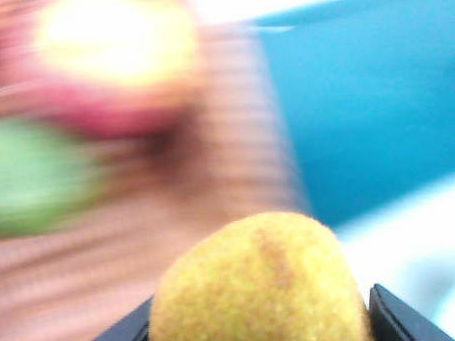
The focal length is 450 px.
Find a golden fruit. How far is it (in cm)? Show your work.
Position in the image: (265, 324)
Edge pixels: (149, 320), (369, 320)
Apparent size = 369 - 149 = 220 px
Actual size ≈ 4.8 cm
Depth = focal length * actual size / apparent size = 450 * 4.8 / 220 = 9.8 cm
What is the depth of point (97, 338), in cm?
9.4
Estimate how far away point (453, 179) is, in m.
0.312
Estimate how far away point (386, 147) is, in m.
0.307
